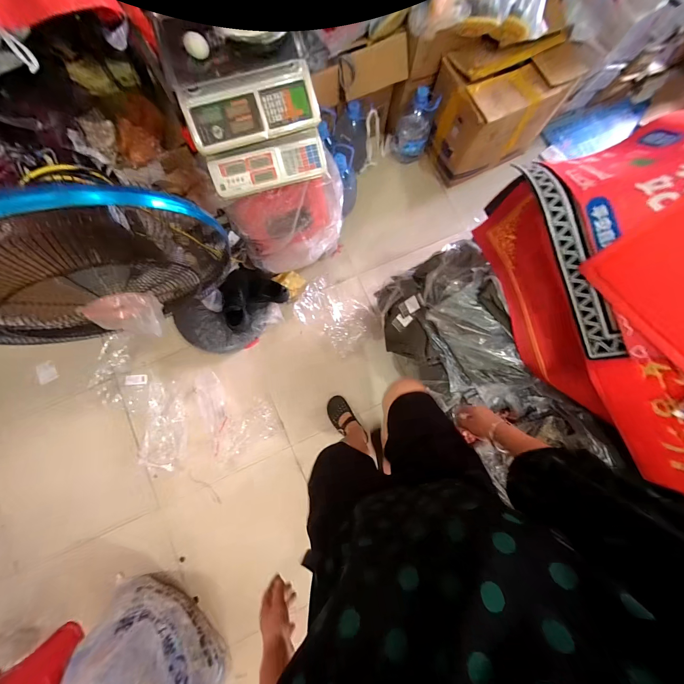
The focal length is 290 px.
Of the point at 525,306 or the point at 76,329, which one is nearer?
the point at 76,329

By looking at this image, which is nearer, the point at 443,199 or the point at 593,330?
the point at 593,330

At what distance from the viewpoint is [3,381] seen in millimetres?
1294

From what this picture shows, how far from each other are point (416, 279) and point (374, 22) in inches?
35.40

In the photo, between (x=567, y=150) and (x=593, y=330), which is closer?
(x=593, y=330)

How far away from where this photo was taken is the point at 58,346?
4.235 feet

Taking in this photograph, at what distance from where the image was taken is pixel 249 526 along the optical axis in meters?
1.20

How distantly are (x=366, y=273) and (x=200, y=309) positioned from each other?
2.597ft

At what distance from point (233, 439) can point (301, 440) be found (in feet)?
0.96

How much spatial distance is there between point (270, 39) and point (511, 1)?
0.88 m

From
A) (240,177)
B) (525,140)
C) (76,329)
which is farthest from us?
(525,140)

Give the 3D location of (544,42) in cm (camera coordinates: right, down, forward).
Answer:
(73.8, -109.4, 106.9)

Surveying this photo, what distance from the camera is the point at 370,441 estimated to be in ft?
3.96

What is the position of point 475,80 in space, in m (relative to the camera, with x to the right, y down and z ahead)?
(0.496, -0.968, 1.085)

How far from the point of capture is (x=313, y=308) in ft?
4.42

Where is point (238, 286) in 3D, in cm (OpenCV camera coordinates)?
(-43.3, -23.0, 122.0)

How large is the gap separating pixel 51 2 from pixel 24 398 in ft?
4.95

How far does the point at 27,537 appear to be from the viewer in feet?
4.12

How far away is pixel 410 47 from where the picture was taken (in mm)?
1071

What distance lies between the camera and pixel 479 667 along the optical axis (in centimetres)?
16.2

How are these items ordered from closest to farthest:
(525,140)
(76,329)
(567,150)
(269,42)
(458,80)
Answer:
(76,329) → (269,42) → (458,80) → (525,140) → (567,150)

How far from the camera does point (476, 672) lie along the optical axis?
0.16m

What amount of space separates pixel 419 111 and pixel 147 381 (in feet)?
5.43
